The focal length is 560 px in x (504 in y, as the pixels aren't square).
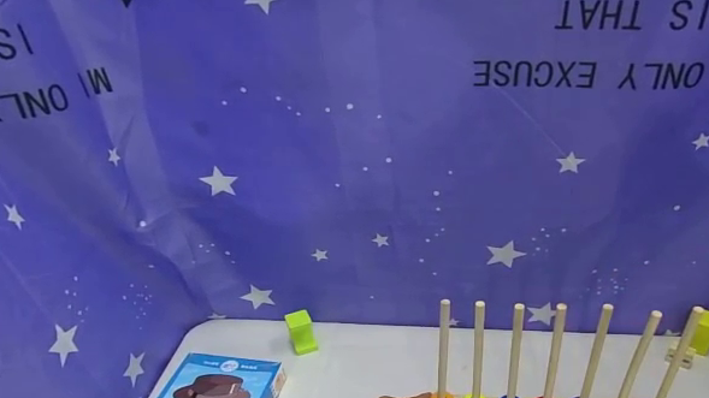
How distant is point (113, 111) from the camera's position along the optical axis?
0.622 meters

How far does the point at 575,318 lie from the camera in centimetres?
72.7

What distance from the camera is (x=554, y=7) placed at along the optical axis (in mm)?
514

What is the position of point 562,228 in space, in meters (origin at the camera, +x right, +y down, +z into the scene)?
(0.240, 0.037, 0.632)

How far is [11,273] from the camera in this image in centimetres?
52.5

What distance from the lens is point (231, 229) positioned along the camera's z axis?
2.352 ft

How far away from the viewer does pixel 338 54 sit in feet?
1.816

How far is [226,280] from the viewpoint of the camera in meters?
0.767

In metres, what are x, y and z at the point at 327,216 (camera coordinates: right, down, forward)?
(-0.031, 0.025, 0.676)

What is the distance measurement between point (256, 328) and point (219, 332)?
0.050 metres

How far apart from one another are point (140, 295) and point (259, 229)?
176 millimetres

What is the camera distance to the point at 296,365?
74.1cm

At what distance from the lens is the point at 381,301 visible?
2.482 feet

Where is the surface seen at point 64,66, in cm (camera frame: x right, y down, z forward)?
(-26.4, -13.0, 57.4)
